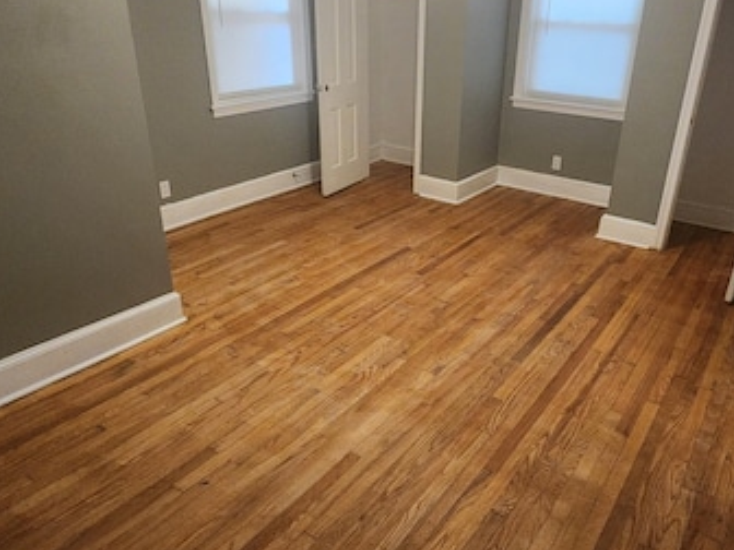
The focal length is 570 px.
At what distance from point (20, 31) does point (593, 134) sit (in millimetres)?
3701

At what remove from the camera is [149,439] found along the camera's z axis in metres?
2.10

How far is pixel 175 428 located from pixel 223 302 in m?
0.97

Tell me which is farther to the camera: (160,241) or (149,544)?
(160,241)

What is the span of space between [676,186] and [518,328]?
4.95ft

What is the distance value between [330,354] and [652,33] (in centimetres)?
266

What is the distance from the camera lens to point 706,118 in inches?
145

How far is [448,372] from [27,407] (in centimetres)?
164

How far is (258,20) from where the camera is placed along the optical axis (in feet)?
13.2

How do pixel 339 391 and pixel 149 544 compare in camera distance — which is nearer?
pixel 149 544

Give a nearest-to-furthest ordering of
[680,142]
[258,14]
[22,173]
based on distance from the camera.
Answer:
[22,173]
[680,142]
[258,14]

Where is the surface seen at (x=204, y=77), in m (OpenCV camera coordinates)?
(-1.05, -1.31, 3.81)

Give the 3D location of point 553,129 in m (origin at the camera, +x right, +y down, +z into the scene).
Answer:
(1.52, -1.17, 4.43)

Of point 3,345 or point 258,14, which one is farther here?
point 258,14

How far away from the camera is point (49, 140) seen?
2132 mm

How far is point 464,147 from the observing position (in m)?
4.33

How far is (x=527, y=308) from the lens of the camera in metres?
2.92

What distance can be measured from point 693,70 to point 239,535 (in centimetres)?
320

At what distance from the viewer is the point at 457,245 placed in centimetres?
371

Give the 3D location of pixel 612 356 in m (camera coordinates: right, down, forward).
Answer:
(1.13, 0.37, 2.51)

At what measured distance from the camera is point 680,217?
13.2 ft

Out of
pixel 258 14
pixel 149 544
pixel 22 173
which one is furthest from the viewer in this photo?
pixel 258 14

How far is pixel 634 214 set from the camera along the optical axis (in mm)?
3634
